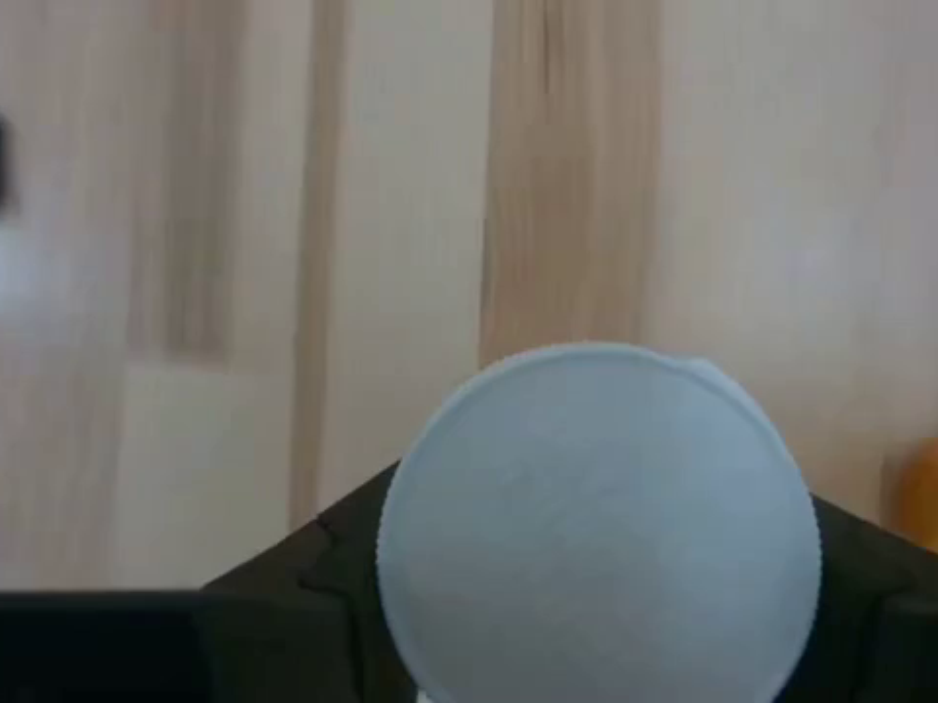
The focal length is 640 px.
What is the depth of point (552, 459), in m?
0.06
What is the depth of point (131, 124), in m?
0.15
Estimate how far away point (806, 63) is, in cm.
13.9
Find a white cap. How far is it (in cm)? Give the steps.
Position in the image: (602, 543)
Edges: (382, 523), (815, 523)
Apparent size = 815 - 382 = 433 px
Actual size ≈ 4.4 cm
Distance from the camera = focal length · actual size / apparent size = 640 · 4.4 / 433 = 6.5 cm
